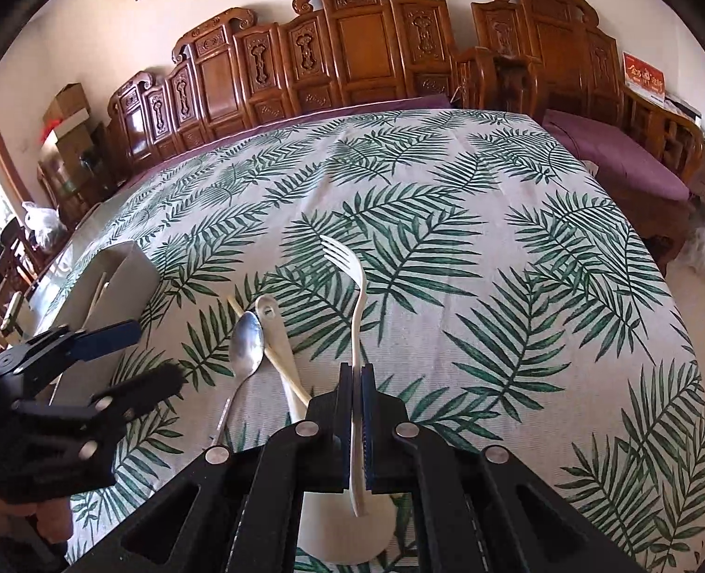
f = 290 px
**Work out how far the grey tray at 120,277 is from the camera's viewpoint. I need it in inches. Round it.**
approx. 8 in

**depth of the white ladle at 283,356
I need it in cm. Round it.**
approx. 17 cm

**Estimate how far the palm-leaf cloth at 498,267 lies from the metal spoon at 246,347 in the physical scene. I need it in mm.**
approx. 185 mm

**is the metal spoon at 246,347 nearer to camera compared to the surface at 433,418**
no

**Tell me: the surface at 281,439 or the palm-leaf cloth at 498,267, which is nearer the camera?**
the surface at 281,439

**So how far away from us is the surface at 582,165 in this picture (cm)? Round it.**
approx. 28 cm

